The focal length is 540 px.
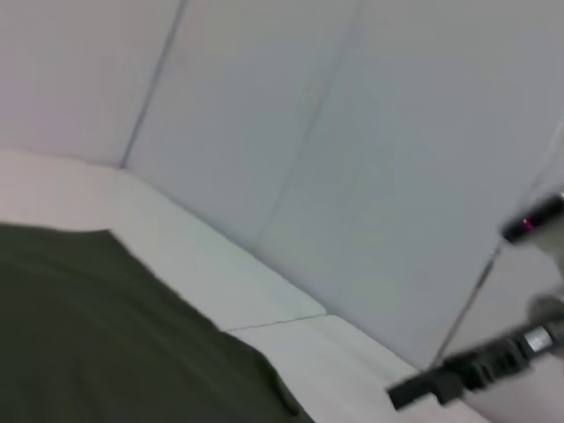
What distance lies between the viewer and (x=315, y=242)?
916 mm

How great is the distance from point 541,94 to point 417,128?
174 millimetres

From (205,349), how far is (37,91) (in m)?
0.606

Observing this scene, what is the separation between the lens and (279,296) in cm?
83.4

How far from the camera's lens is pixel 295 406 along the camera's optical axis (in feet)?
1.731

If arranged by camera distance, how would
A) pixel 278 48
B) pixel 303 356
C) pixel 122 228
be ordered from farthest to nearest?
pixel 278 48, pixel 122 228, pixel 303 356

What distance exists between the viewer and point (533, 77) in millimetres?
761

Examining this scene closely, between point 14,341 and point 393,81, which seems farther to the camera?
point 393,81

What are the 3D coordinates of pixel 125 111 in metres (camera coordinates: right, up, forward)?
(-0.301, 0.206, 1.081)

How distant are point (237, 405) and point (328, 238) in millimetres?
447

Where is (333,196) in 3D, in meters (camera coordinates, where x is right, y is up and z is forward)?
(0.097, 0.029, 0.903)

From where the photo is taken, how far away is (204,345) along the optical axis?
0.571 meters

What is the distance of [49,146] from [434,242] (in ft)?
2.299

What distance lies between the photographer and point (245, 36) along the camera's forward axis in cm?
101.6

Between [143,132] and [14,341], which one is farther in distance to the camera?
[143,132]

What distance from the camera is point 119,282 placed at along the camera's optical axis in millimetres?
619

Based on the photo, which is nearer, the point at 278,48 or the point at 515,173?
the point at 515,173

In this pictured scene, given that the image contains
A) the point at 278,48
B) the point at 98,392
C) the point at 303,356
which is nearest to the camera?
the point at 98,392

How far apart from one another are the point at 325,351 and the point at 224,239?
347 mm

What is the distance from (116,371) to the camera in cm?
46.2

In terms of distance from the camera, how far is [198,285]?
0.724 m

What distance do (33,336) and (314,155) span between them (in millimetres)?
580

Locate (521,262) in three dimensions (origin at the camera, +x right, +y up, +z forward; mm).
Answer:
(339, -66, 749)
